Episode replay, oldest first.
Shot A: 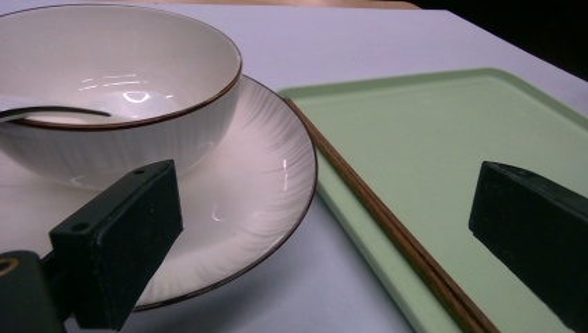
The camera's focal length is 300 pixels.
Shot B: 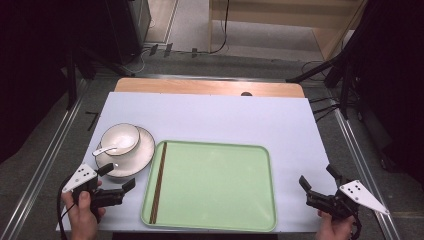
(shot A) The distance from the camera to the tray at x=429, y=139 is 27.1 cm.
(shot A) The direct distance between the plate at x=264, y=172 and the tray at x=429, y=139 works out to 16.4 cm.
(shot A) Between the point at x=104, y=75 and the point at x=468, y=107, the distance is 34.0 cm.
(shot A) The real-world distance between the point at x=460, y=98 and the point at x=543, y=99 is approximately 13.2 cm.
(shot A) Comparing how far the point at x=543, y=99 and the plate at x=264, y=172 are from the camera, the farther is the point at x=543, y=99.
